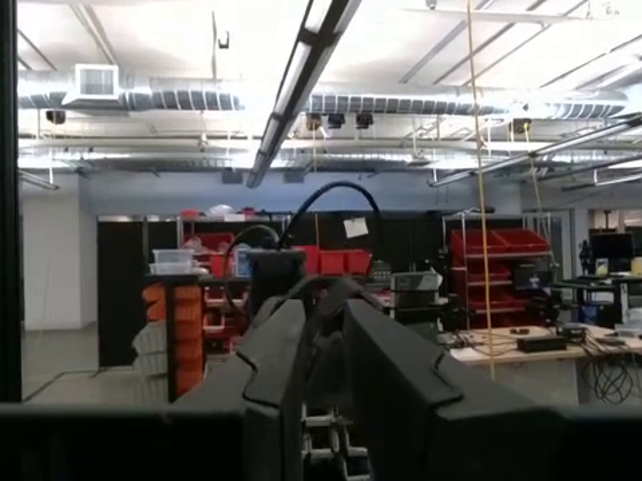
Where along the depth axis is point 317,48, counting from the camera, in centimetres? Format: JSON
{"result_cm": 211.4}
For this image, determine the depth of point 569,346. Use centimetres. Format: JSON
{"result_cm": 254.1}
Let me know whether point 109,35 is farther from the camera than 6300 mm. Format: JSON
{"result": false}
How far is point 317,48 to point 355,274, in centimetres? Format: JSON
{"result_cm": 121.3}
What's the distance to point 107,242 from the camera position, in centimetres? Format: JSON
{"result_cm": 446.8}
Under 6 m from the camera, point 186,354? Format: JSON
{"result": true}
